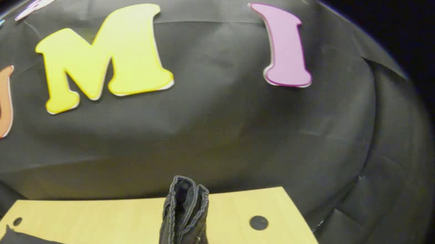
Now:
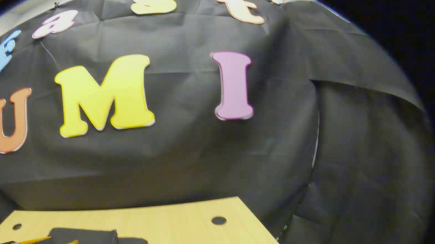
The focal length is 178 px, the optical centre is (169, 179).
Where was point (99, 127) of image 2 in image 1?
[94, 96]
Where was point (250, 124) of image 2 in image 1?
[304, 96]
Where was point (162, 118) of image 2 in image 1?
[185, 79]
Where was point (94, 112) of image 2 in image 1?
[85, 79]
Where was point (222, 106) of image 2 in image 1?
[273, 68]
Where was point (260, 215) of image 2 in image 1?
[304, 210]
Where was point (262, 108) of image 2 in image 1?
[319, 78]
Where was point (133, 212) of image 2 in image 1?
[148, 205]
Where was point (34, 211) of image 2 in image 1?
[37, 201]
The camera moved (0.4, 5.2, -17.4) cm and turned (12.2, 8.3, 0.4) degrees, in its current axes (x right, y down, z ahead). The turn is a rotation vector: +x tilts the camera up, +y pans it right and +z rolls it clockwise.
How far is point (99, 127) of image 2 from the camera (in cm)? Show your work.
In image 1: (94, 96)
Lens distortion: too large to triangulate
Depth: about 53.8 cm
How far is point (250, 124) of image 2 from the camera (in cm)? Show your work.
In image 1: (304, 96)
Lens distortion: too large to triangulate
Depth: about 56.0 cm
